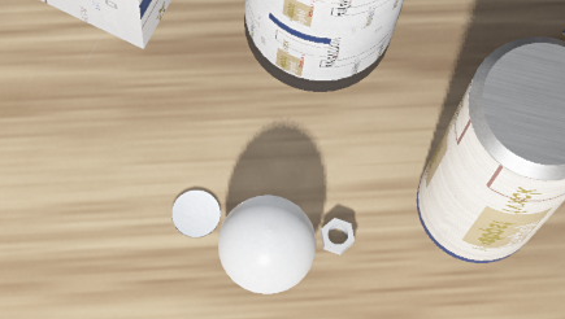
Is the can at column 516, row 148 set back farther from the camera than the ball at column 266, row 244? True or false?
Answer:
False.
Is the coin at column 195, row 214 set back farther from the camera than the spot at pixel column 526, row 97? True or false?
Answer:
True.
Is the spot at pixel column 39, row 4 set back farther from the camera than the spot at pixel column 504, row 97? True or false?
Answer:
True.
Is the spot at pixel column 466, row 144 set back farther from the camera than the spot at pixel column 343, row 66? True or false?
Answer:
False.
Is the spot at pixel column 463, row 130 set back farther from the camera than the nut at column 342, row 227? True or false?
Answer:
False.
